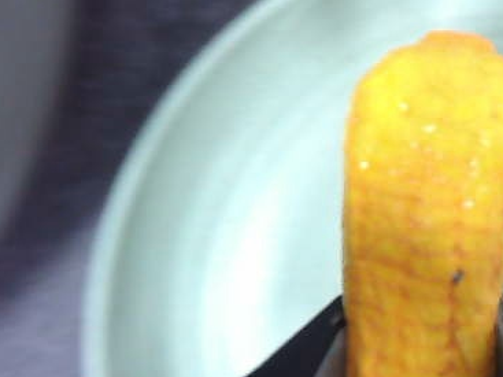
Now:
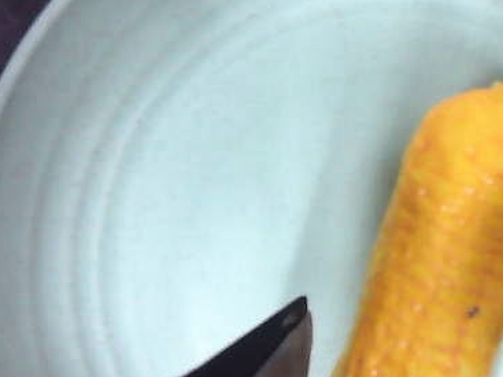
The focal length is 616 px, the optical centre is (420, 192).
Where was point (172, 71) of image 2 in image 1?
[307, 108]
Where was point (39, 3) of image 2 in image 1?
[174, 33]
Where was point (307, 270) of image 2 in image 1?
hidden
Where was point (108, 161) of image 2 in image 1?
[239, 188]
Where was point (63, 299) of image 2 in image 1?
[183, 319]
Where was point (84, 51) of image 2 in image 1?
[235, 84]
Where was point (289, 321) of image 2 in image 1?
on the gripper
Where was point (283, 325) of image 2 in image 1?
on the gripper
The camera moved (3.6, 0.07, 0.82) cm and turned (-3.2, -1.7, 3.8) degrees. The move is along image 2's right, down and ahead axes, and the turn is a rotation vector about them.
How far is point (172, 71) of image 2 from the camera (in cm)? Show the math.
Same point in image 1: (307, 108)
Lens distortion: small
With the camera's turn undone = (307, 108) rotated by (3.2, 1.7, -3.8) degrees = (318, 80)
Disparity in x = 318 - 172 = 146 px
Pixels from centre = 318 - 420 = -102 px
Depth = (focal length * move right - pixels from centre * move ahead) / disparity = (616 * 3.6 - (-102) * 0.82) / 146 = (2217.6 - (-83.64)) / 146 = 2301.24 / 146 = 15.8 cm
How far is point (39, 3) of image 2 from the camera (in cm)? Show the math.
Same point in image 1: (174, 33)
Lens distortion: small
With the camera's turn undone = (174, 33) rotated by (3.2, 1.7, -3.8) degrees = (180, 14)
Disparity in x = 180 - 39 = 141 px
Pixels from centre = 180 - 420 = -240 px
Depth = (focal length * move right - pixels from centre * move ahead) / disparity = (616 * 3.6 - (-240) * 0.82) / 141 = (2217.6 - (-196.8)) / 141 = 2414.4 / 141 = 17.1 cm
